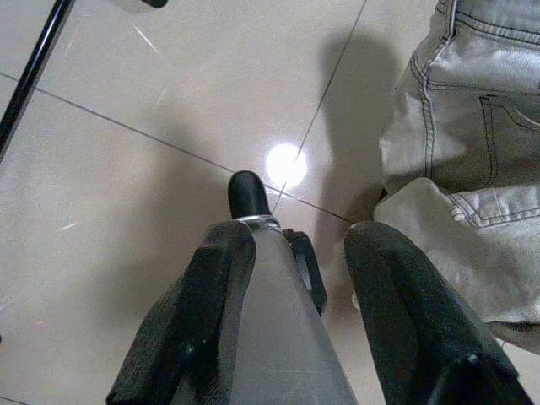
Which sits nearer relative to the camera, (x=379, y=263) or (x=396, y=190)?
(x=379, y=263)

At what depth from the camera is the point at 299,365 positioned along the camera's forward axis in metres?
0.132

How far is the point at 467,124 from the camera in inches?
14.22

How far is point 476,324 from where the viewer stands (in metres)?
0.061

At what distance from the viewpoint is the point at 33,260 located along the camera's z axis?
624 mm

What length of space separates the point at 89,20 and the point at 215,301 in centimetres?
66.2

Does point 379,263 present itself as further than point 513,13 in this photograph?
No

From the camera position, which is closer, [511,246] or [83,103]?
[511,246]

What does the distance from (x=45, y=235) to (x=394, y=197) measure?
59.8 cm

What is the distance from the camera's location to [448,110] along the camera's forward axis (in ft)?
1.192

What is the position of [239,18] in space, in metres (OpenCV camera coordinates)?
(-0.055, -0.314, 0.582)

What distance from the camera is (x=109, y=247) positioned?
2.072ft

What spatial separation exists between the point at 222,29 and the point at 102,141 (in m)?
0.286

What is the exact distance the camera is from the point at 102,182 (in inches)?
24.23

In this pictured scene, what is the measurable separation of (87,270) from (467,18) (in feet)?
2.215

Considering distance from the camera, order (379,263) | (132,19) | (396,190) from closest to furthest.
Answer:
(379,263) < (396,190) < (132,19)

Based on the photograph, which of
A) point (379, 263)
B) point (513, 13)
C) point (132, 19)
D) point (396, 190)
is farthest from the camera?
point (132, 19)

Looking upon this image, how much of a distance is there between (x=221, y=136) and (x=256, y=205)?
0.458 ft

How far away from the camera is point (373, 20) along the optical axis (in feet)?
1.967

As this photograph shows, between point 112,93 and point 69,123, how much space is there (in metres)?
0.094

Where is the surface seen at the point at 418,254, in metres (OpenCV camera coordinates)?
(0.033, 0.012, 0.076)

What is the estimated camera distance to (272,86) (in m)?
0.606

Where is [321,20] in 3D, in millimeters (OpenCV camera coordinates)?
(86, -315, 593)
